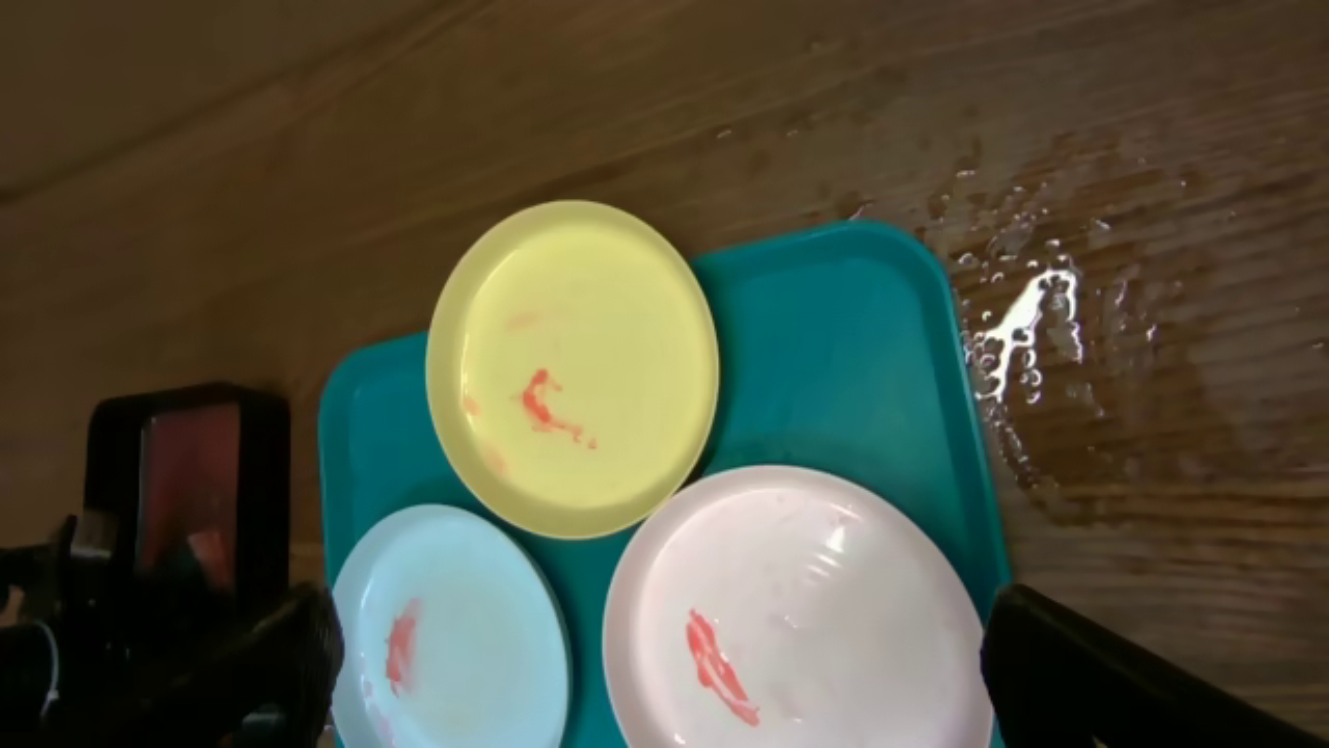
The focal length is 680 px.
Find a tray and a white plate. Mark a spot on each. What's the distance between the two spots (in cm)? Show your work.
Tray: pixel (846, 397), depth: about 33.7 cm
White plate: pixel (777, 562), depth: about 33.6 cm
Gap across the image: about 8.9 cm
Depth gap = 33.7 - 33.6 = 0.1 cm
Distance = sqrt(gap across the image^2 + depth gap^2) = sqrt(8.9^2 + 0.1^2) = 8.9 cm
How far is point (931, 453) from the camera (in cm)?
31.9
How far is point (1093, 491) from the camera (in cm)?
29.3
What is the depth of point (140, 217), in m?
0.62
